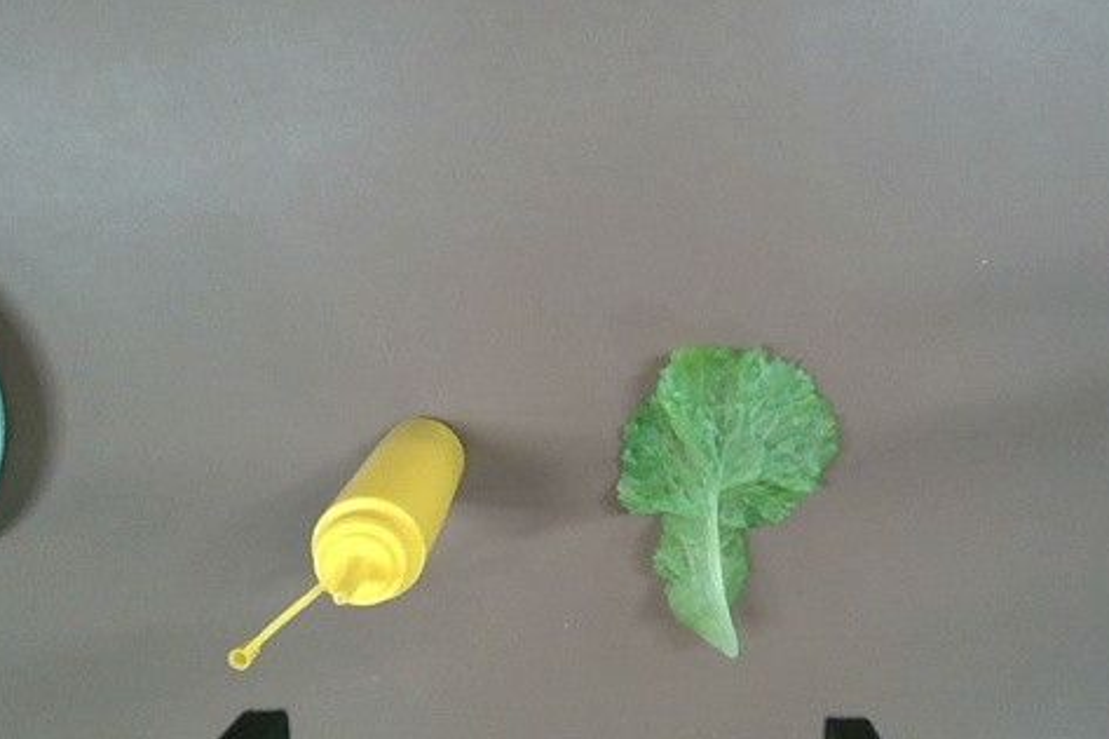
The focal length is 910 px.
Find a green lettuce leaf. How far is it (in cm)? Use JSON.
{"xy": [723, 475], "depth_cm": 49.7}
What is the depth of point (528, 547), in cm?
53.1
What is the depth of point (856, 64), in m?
0.469
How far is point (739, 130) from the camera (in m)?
0.476
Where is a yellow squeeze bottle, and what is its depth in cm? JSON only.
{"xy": [388, 514], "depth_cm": 37.2}
